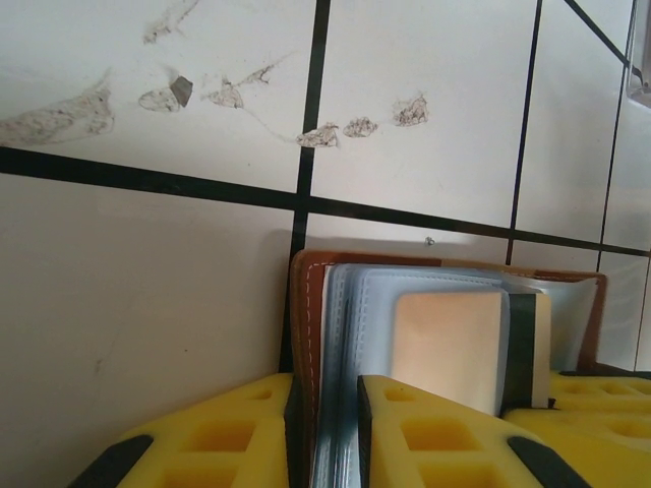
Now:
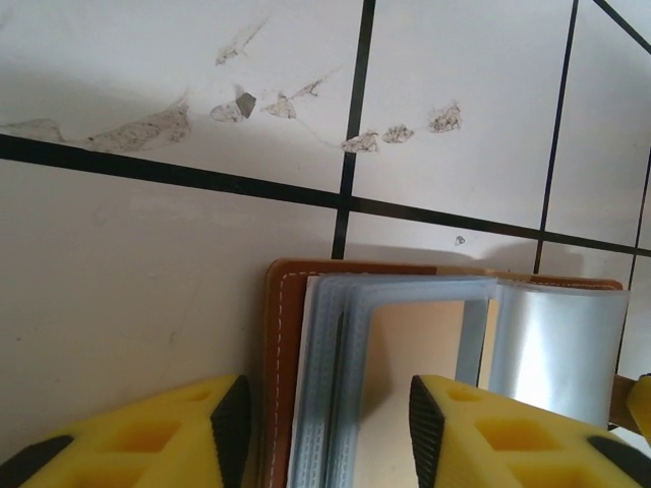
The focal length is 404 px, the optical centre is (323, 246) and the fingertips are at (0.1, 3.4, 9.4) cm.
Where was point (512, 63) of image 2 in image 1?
[478, 54]
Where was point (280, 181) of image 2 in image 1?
[227, 180]
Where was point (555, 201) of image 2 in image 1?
[525, 199]
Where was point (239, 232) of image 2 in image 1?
[181, 239]
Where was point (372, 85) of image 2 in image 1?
[331, 73]
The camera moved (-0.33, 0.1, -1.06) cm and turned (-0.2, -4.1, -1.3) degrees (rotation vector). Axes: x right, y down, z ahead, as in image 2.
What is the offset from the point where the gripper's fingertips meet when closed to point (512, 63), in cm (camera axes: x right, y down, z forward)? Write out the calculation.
Same point in image 1: (478, 54)
Lens distortion: small
With the camera's turn undone = (478, 54) rotated by (0.2, 4.1, 1.3) degrees = (517, 50)
Disparity in y = 50 - 63 = -13 px
Pixels from centre = 50 - 246 = -196 px
Depth = (focal length * move down - pixels from centre * move ahead) / disparity = (404 * 0.1 - (-196) * (-1.06)) / (-13) = (40.4 - 207.76) / (-13) = -167.36 / (-13) = 12.9 cm
Right of the camera = (x - centre x) * depth / focal length = (512 - 323) * 12.9 / 404 = 6.0 cm
Down from the camera = (y - centre y) * depth / focal length = (63 - 246) * 12.9 / 404 = -5.8 cm
From the fingertips = (right, down, depth) - fingertips = (6.0, -5.8, 12.9) - (0.1, 3.4, 9.4) = (5.9, -9.2, 3.5) cm
Would closing now pinch that exact spot? no
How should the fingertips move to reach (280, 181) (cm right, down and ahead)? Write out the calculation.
Same point in image 1: (227, 180)
Lens distortion: small
With the camera's turn undone = (227, 180) rotated by (0.2, 4.1, 1.3) degrees = (259, 178)
Disparity in x = 259 - 280 = -21 px
Pixels from centre = 259 - 323 = -64 px
Depth = (focal length * move right - pixels from centre * move ahead) / disparity = (404 * (-0.33) - (-64) * (-1.06)) / (-21) = (-133.32 - 67.84) / (-21) = -201.16 / (-21) = 9.6 cm
Right of the camera = (x - centre x) * depth / focal length = (280 - 323) * 9.6 / 404 = -1.0 cm
Down from the camera = (y - centre y) * depth / focal length = (181 - 246) * 9.6 / 404 = -1.5 cm
From the fingertips = (right, down, depth) - fingertips = (-1.0, -1.5, 9.6) - (0.1, 3.4, 9.4) = (-1.1, -4.9, 0.2) cm
Would closing now pinch that exact spot? no
